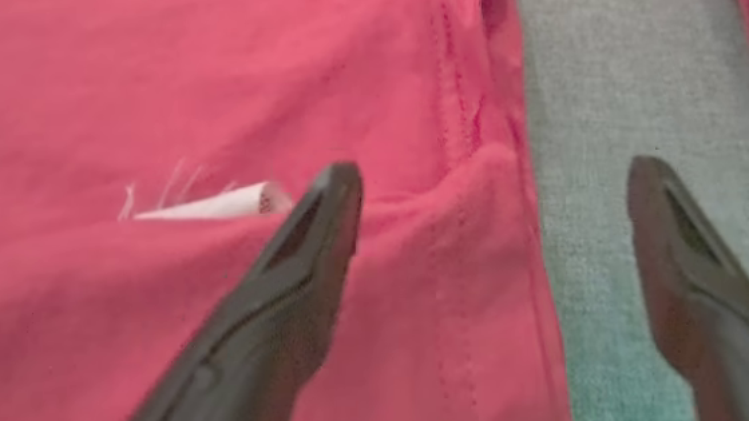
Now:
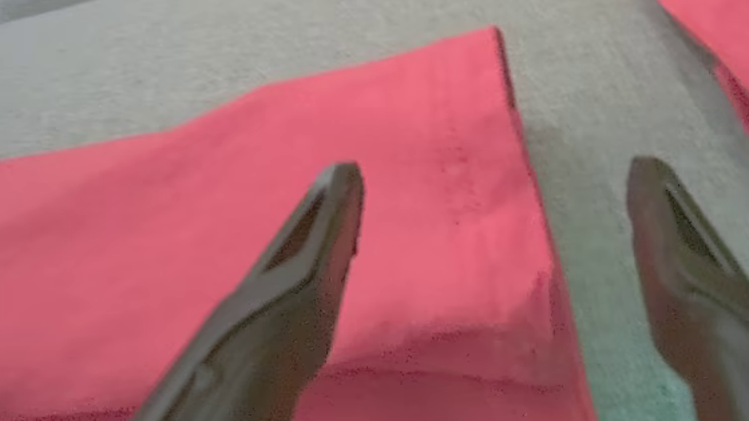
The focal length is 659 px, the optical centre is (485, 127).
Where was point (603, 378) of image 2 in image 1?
[569, 230]
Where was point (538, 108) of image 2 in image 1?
out of view
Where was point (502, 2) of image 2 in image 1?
out of view
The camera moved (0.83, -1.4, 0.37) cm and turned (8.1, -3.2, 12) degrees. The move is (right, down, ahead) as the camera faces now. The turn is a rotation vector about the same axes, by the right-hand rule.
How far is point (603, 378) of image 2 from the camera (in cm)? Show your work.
Match in image 1: (569, 230)
Lens distortion: small
With the camera's turn undone = (569, 230) rotated by (-8.1, 3.2, -12) degrees = (640, 304)
Shift in y = 304 - 378 = -74 px
Pixels from centre = 304 - 127 = 177 px
Depth = (focal length · move down - pixels from centre · move ahead) / shift = (659 · (-1.4) - 177 · 0.37) / (-74) = (-922.6 - 65.49) / (-74) = -988.09 / (-74) = 13.4 cm
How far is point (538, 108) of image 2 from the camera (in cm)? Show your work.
Match in image 1: out of view, so can't triangulate
Depth ≈ 19.3 cm
